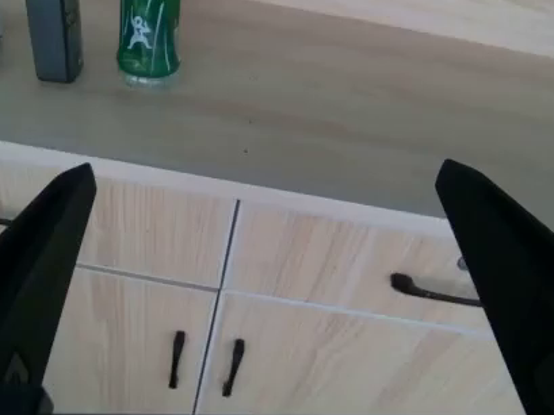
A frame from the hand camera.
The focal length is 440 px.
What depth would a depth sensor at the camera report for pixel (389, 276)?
About 505 millimeters from the camera.

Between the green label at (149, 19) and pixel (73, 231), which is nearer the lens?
Closer: pixel (73, 231)

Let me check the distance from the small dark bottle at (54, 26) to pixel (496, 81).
Somewhere around 606 millimeters.

